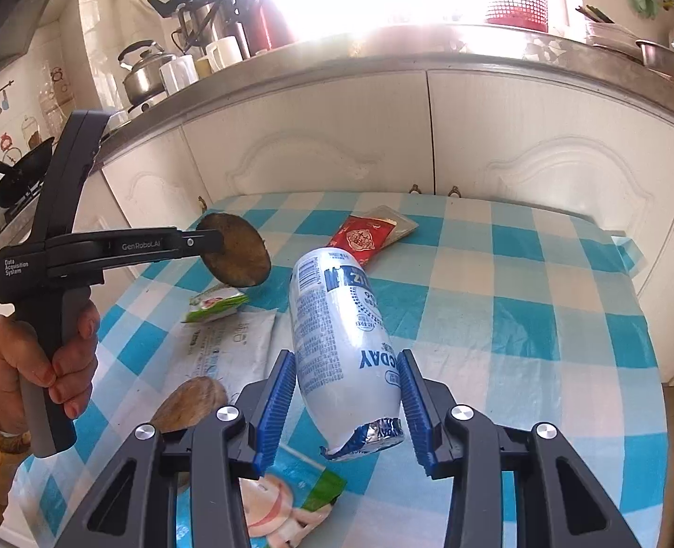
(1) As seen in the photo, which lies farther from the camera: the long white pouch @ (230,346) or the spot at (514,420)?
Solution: My answer is the long white pouch @ (230,346).
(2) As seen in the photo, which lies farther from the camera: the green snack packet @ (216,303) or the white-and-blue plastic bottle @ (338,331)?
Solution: My answer is the green snack packet.
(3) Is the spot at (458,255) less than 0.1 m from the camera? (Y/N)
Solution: N.
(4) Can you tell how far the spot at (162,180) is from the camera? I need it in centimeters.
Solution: Roughly 51.8 cm.
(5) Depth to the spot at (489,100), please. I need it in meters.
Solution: Around 0.248 m.
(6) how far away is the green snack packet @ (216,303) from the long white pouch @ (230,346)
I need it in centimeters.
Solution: roughly 3.5 cm
